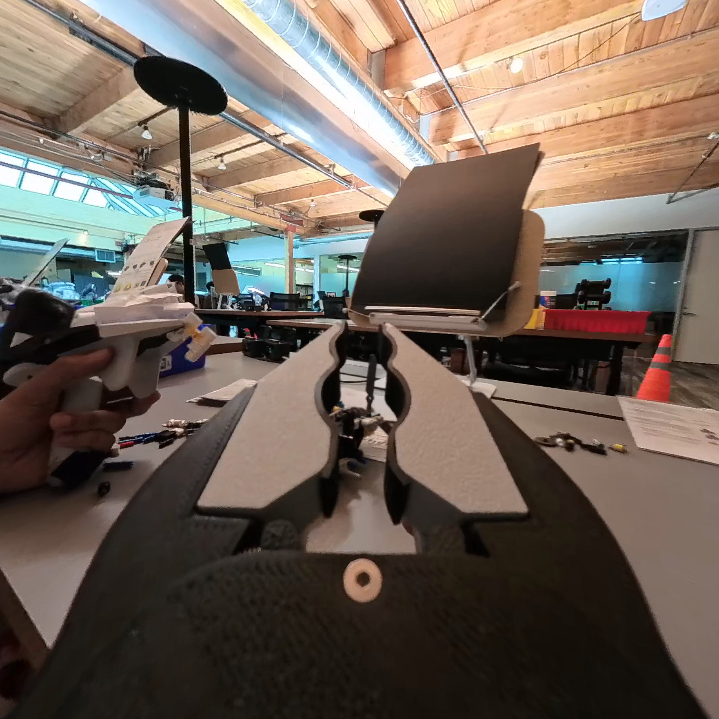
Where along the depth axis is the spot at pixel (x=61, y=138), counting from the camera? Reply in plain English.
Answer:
Approximately 470 cm.
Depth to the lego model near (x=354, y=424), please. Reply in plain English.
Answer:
32 cm, roughly.
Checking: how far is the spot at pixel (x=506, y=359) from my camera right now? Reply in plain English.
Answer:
I'd say 233 cm.
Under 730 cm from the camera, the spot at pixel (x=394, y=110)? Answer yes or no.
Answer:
yes
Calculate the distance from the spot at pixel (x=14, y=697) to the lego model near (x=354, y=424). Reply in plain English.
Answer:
24 cm
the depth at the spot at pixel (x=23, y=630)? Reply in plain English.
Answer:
Roughly 17 cm from the viewpoint.
